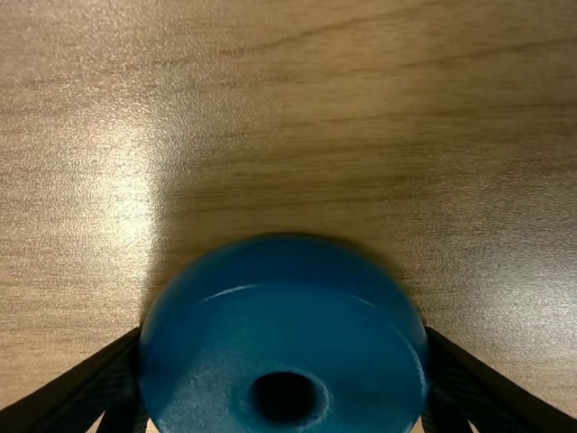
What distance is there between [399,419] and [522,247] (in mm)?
49

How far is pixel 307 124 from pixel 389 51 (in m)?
0.020

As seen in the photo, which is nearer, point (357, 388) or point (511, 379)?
point (357, 388)

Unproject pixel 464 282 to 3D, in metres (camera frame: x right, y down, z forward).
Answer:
(0.045, 0.016, 0.086)

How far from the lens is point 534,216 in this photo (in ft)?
0.258

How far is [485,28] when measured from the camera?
63 millimetres

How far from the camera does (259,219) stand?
0.080 meters

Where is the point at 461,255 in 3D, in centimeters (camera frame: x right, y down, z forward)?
(4.3, 0.9, 8.3)

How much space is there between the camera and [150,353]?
0.240 ft

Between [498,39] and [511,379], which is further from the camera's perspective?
[511,379]

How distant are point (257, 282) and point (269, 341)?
0.52 inches

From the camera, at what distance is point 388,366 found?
0.235 feet

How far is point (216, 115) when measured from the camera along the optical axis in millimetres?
71

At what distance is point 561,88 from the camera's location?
2.66 inches

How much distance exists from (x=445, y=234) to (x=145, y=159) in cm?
6.9

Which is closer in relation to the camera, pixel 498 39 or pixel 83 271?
pixel 498 39

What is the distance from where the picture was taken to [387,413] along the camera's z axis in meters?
0.077

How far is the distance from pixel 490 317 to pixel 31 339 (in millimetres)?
124

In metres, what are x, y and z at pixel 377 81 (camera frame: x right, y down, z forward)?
(0.018, -0.027, 0.068)

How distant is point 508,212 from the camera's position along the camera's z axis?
78 millimetres

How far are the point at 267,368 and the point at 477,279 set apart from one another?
0.181 ft
